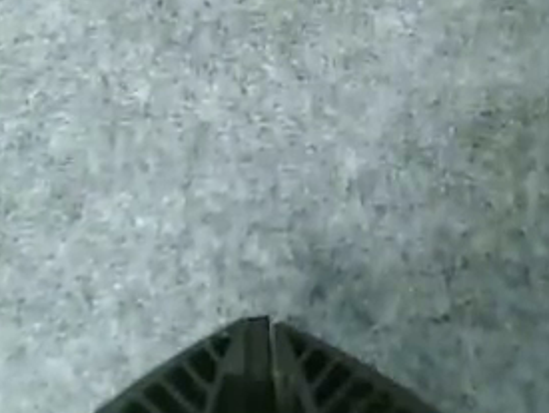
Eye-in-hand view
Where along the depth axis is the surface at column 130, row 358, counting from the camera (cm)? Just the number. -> 15.9
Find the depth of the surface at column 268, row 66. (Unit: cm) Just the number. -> 17.0
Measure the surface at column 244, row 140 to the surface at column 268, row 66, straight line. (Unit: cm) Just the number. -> 1.5
